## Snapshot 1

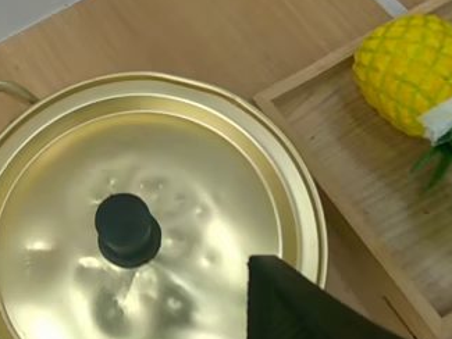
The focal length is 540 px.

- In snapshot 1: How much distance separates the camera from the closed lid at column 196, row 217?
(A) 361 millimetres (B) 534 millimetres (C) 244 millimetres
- C
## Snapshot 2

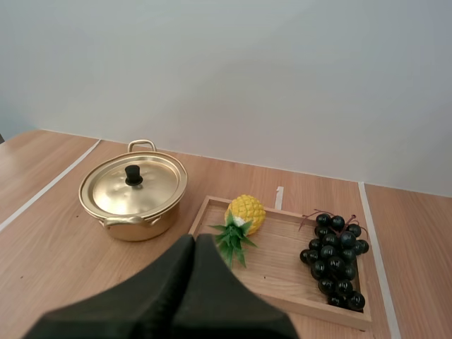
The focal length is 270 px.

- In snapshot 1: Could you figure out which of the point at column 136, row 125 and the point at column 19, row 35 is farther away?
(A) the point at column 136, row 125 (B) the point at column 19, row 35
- B
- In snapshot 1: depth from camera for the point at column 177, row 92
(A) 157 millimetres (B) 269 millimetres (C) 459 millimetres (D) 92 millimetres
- B
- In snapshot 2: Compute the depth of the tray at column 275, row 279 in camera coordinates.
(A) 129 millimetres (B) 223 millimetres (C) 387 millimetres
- C
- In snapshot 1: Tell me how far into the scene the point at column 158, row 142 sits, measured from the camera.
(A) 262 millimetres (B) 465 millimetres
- A
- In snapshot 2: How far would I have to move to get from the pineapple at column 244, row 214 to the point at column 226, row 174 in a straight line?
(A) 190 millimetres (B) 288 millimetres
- A
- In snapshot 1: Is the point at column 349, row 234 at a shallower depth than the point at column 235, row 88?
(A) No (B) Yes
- B
